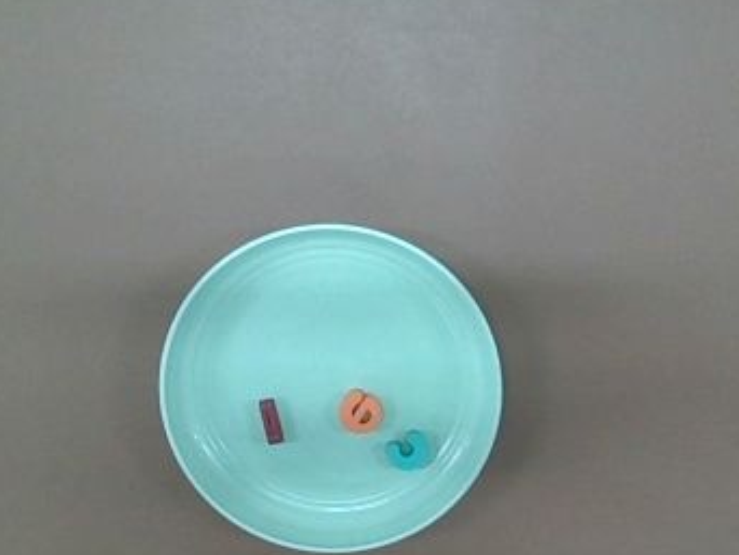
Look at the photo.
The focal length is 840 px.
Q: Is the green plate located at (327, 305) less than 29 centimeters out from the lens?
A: No
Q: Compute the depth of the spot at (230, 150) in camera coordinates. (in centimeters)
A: 48.9 centimeters
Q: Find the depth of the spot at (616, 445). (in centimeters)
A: 51.0 centimeters
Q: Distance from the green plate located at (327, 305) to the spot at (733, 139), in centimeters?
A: 25.6 centimeters
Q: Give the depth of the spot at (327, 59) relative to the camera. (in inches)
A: 18.9 inches
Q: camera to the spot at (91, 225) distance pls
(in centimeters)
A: 49.6 centimeters
